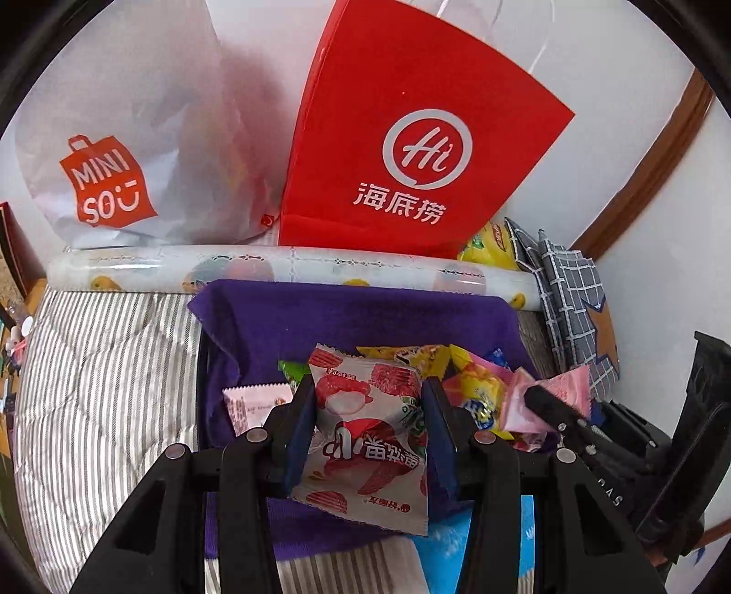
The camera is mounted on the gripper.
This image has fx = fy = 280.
What's the depth of point (367,245) in this frame? 309 mm
Find the distance between point (549,102) and the camera. 162 mm
Let me know the depth of point (304,267). 240 mm
Depth comparison between point (279,258) and point (366,295): which is farther? point (366,295)
Camera-to-point (548,151) range? 352 mm
